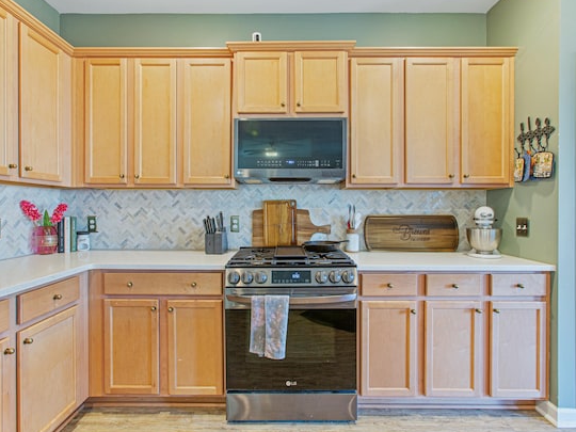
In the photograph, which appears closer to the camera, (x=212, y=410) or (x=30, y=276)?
(x=30, y=276)

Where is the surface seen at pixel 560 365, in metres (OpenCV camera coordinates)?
(1.64, 0.90, 1.94)

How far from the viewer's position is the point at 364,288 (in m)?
2.09

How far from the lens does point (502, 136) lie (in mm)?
2341

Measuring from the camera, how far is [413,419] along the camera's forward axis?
207 cm

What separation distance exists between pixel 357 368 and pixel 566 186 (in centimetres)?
168

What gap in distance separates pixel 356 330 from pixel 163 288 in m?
1.23

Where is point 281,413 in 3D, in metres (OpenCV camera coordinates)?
(-0.04, 1.19, 2.04)

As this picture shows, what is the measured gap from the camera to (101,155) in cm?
251

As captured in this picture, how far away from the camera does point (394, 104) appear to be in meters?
2.38

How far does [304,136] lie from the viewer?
7.67 ft

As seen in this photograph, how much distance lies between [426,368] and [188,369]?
149 cm

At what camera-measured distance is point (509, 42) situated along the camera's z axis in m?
2.36

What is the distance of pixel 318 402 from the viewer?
6.68 feet

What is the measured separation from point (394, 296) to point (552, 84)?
1.63 meters

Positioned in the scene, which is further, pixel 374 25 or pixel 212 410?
pixel 374 25

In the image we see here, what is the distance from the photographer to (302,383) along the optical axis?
2037mm

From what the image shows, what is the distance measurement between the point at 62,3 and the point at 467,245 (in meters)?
3.71

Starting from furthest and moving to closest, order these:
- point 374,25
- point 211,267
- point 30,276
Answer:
point 374,25 > point 211,267 > point 30,276

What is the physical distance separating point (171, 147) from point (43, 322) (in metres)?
1.31

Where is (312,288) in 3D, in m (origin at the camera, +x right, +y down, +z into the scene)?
(0.15, 0.44, 2.01)

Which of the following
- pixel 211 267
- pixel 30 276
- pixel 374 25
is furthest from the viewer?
pixel 374 25
